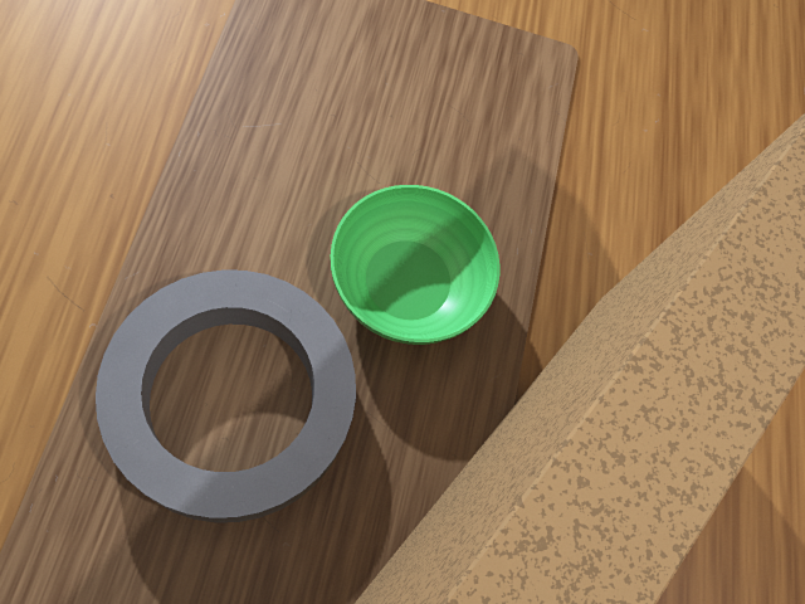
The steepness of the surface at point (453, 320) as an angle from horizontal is 44°.
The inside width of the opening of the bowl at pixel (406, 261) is 82 mm.
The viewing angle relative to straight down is 23°.
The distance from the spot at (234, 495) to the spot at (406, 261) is 149 mm.
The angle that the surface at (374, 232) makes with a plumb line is 51°.
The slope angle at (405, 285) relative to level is 0°.
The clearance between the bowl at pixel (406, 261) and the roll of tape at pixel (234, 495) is 9 mm.
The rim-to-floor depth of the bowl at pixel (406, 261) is 25 mm.
